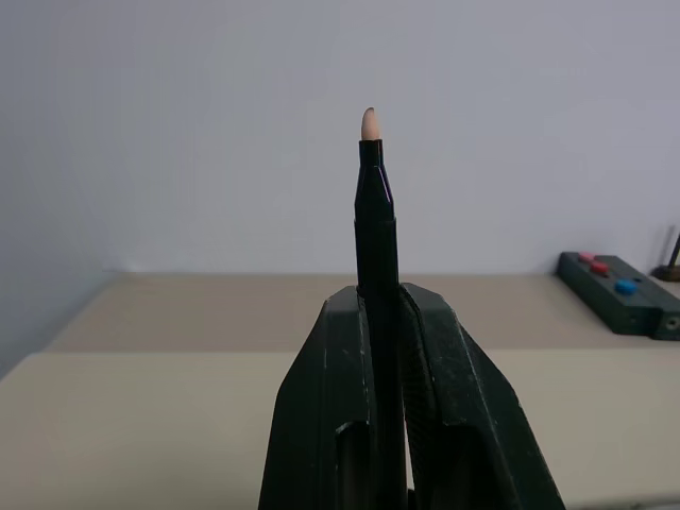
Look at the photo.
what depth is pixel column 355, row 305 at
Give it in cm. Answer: 8.5 centimetres
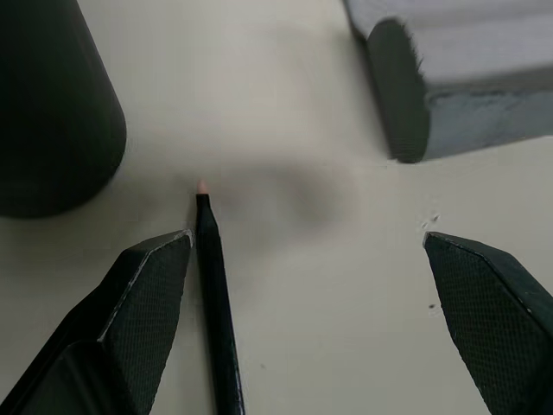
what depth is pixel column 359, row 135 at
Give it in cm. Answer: 15.9 centimetres
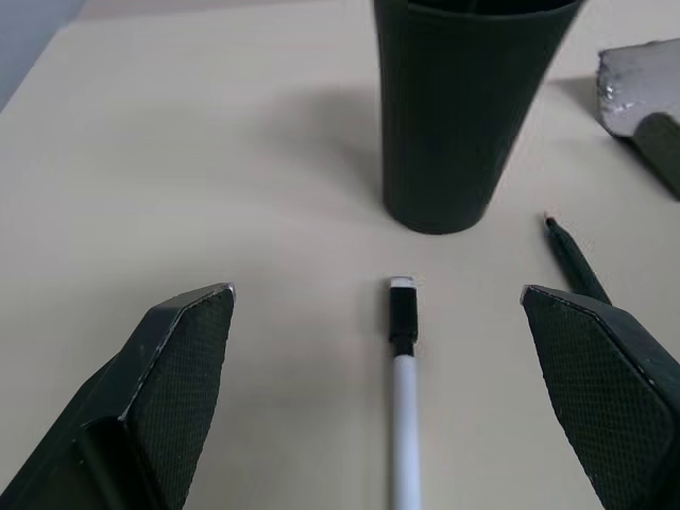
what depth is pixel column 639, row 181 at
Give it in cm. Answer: 25.2 centimetres
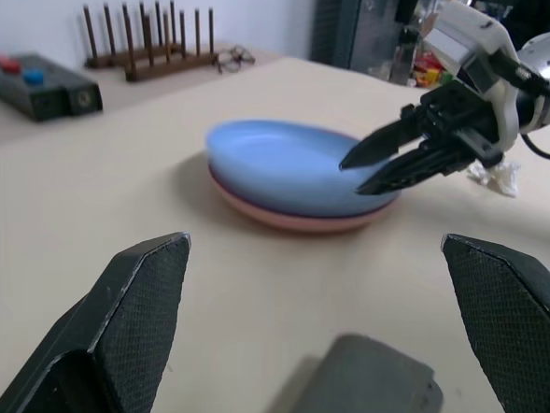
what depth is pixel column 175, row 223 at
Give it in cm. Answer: 31.3 centimetres
